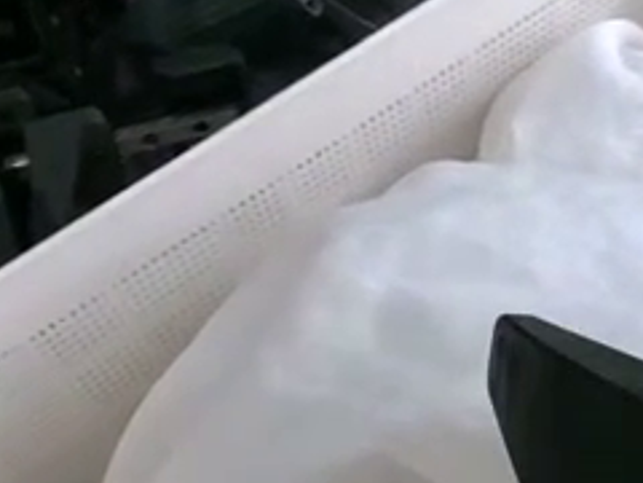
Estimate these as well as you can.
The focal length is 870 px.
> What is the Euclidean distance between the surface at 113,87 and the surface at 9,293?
112 mm
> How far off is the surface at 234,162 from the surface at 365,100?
56 mm
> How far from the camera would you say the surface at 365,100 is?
311 mm
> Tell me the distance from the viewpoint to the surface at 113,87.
332 mm
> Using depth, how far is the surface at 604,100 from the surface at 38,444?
210 mm
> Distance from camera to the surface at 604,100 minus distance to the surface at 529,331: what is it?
179 mm
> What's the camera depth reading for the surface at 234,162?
285 mm
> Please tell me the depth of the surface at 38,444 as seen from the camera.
278 mm
